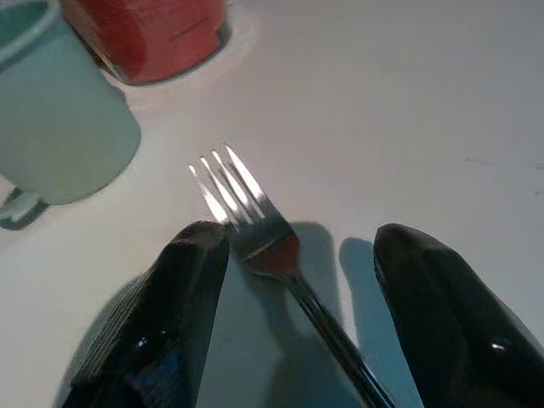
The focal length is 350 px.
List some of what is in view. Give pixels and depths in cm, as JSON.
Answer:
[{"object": "fork", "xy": [254, 227], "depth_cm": 15.3}]

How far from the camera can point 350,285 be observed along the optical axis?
0.13 meters

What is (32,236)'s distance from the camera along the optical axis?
0.627 ft

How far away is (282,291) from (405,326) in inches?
2.28

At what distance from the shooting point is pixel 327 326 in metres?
0.12

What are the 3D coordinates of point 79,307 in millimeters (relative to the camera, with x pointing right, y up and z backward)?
(-88, -45, -155)

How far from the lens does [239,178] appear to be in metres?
0.17

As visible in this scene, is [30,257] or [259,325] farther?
[30,257]

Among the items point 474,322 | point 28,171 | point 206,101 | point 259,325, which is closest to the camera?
point 474,322

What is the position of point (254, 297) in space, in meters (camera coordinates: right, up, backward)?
(-0.008, -0.035, -0.135)

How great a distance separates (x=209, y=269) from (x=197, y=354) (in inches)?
0.74

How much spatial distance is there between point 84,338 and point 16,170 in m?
0.09

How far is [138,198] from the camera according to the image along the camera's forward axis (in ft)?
0.63

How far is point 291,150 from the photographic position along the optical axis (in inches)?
7.16

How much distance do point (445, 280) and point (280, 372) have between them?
72 mm

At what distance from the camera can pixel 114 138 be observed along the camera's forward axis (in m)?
0.19

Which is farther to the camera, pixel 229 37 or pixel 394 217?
pixel 229 37

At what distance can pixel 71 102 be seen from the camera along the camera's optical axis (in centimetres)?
16.5
